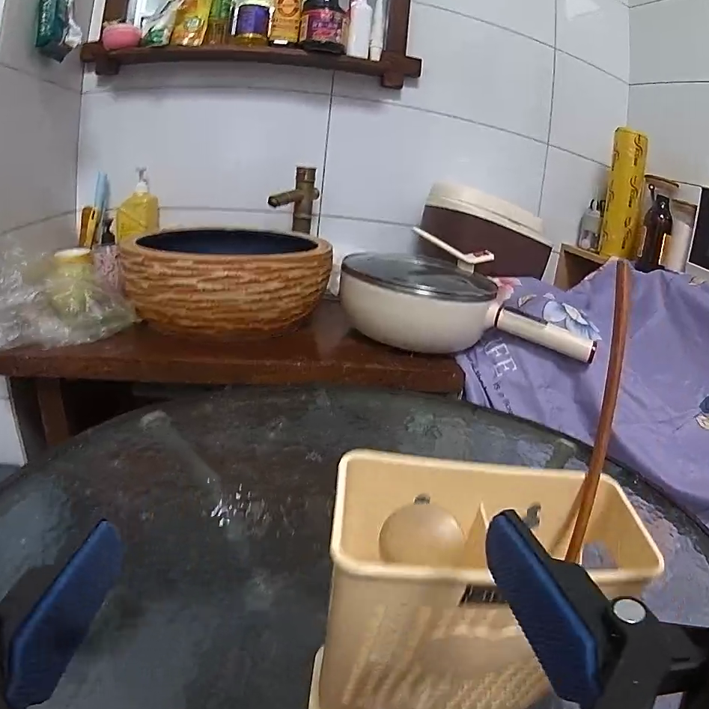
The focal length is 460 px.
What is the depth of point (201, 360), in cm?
66.8
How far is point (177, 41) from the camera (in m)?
0.75
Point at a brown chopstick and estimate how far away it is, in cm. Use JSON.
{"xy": [602, 421], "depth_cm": 19.5}
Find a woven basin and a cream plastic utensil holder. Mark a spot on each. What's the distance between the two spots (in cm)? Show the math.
Woven basin: pixel (227, 281), depth: about 65.6 cm
Cream plastic utensil holder: pixel (462, 637), depth: about 15.8 cm
Offset across the image: about 31.0 cm
Depth offset = 65.6 - 15.8 = 49.8 cm
Distance = sqrt(offset across the image^2 + depth offset^2) = sqrt(31.0^2 + 49.8^2) = 58.7 cm
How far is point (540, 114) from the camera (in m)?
0.95
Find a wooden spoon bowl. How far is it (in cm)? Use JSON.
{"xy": [422, 534], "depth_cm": 20.8}
